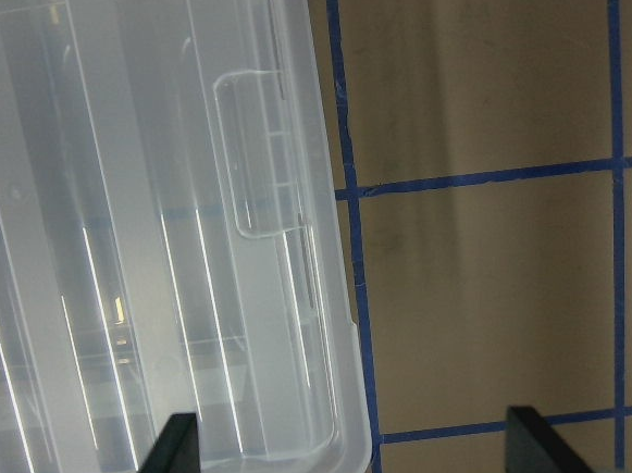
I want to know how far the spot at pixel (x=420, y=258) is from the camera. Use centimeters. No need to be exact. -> 46 centimeters.
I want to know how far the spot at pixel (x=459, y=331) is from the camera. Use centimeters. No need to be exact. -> 47 centimeters.
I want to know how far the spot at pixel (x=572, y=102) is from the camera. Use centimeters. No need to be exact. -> 44 centimeters.
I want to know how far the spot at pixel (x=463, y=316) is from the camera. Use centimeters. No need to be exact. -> 47 centimeters.
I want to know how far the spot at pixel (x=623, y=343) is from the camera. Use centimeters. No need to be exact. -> 48 centimeters.
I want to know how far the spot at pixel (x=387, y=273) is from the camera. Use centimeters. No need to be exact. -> 46 centimeters.
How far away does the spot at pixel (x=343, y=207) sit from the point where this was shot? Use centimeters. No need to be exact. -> 45 centimeters.
